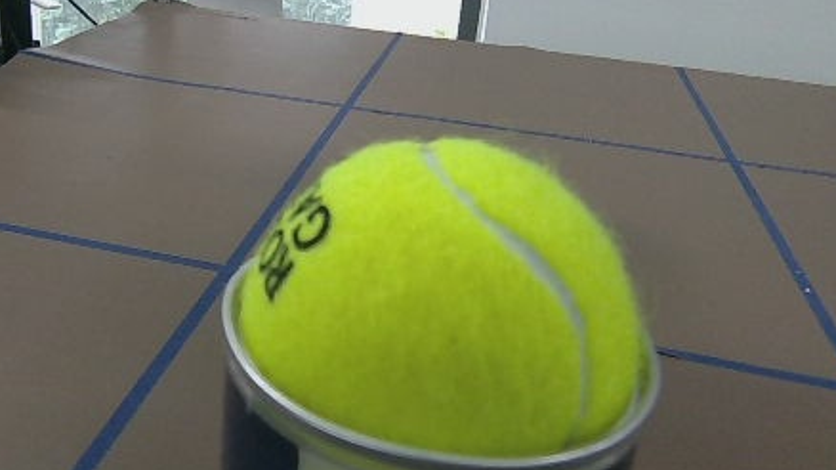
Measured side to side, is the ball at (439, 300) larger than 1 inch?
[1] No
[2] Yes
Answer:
[2]
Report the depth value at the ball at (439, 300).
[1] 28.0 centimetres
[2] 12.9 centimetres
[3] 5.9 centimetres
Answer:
[2]
